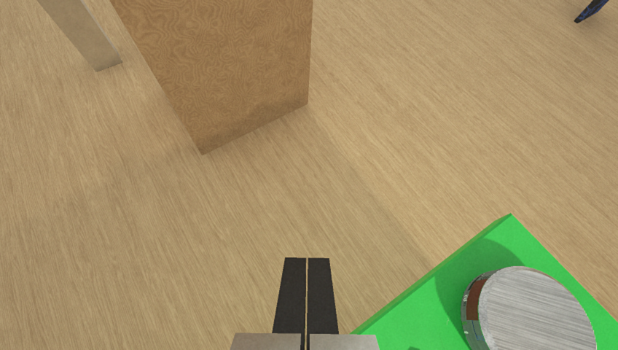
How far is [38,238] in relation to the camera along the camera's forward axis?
116.7cm

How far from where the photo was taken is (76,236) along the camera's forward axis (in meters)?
1.175

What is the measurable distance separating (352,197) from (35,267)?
1298 mm

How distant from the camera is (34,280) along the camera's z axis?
43.19 inches

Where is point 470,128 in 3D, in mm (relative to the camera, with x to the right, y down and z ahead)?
(835, -239, 1487)

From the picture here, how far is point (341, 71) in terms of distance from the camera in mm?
1633

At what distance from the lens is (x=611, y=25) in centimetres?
189.9

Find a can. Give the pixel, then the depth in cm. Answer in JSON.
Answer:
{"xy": [523, 313], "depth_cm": 21.3}

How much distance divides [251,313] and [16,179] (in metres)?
1.209

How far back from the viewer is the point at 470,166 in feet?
4.550

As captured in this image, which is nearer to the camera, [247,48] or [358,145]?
[247,48]

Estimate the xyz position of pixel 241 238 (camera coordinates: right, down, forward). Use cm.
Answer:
(-28.1, 26.2, 119.6)

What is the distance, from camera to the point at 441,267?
10.28 inches

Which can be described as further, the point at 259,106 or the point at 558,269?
the point at 259,106

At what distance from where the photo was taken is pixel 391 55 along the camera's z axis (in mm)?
1702

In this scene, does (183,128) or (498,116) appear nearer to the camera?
(183,128)

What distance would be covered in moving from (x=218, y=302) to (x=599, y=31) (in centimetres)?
275.4

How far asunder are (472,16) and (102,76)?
89.67 inches
